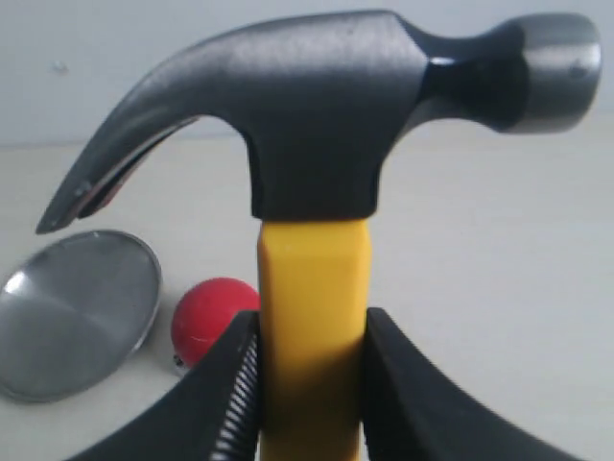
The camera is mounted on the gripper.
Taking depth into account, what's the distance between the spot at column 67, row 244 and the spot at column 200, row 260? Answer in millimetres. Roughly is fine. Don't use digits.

One hundred eighty-one millimetres.

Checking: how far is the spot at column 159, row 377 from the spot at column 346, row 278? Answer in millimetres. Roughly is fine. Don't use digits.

Four hundred forty-eight millimetres.

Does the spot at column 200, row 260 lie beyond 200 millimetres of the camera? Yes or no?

Yes.

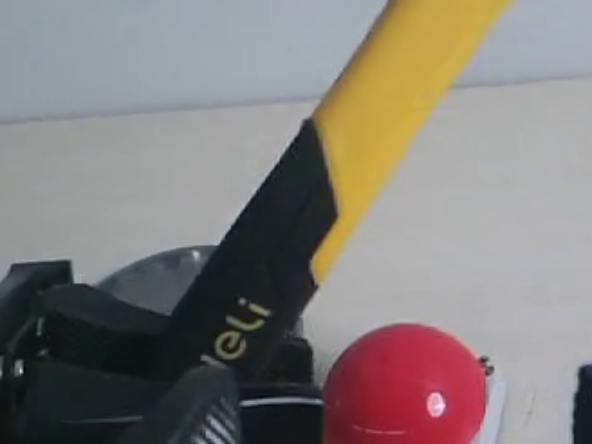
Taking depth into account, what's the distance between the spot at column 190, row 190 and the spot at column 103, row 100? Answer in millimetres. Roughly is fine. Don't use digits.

One hundred sixty-nine millimetres.

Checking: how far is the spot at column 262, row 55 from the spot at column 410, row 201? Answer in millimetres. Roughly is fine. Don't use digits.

One hundred ninety-nine millimetres.

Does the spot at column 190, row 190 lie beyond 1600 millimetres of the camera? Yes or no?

No.

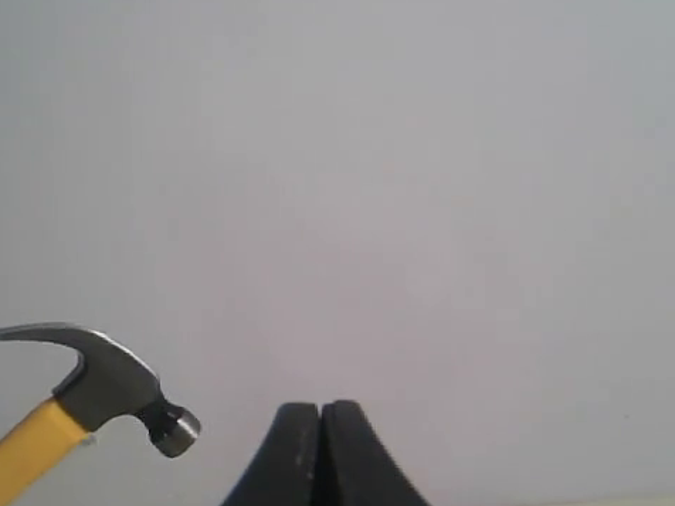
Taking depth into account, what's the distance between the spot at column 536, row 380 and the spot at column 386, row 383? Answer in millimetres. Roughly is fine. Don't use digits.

One hundred forty-two millimetres.

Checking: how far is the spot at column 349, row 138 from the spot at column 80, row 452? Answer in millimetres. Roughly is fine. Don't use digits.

Four hundred seventy-three millimetres.

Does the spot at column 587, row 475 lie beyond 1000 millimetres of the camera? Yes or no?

No.

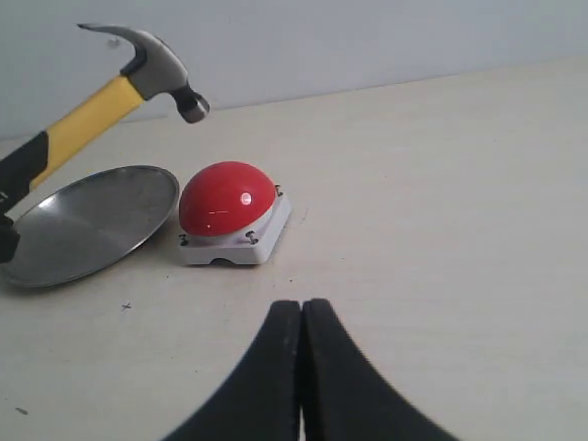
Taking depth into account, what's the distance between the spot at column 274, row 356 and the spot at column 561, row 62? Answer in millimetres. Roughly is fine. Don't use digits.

Six hundred fifty-seven millimetres.

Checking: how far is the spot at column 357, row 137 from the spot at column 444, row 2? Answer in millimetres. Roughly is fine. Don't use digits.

One hundred ninety-seven millimetres.

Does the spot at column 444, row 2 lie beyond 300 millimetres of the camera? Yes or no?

Yes.

